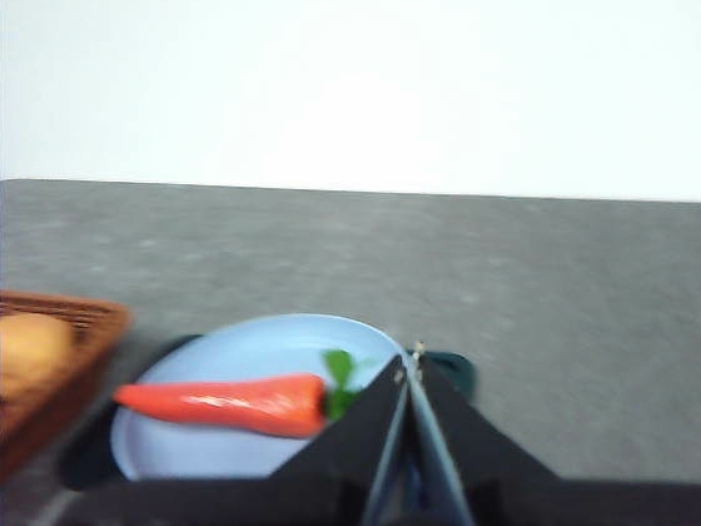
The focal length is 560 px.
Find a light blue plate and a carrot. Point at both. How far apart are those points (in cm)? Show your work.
Light blue plate: pixel (269, 346), depth ≈ 47.7 cm
Carrot: pixel (283, 405), depth ≈ 37.1 cm
Difference in the image plane ≈ 4.2 cm
Depth difference = 47.7 - 37.1 = 10.6 cm
Straight-line distance = sqrt(difference in the image plane^2 + depth difference^2) = sqrt(4.2^2 + 10.6^2) = 11.4 cm
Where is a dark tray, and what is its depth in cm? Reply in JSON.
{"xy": [86, 465], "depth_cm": 38.0}
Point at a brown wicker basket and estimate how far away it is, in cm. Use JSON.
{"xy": [33, 421], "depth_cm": 37.2}
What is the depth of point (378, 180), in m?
0.816
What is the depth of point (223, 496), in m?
0.055
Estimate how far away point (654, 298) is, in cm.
54.2
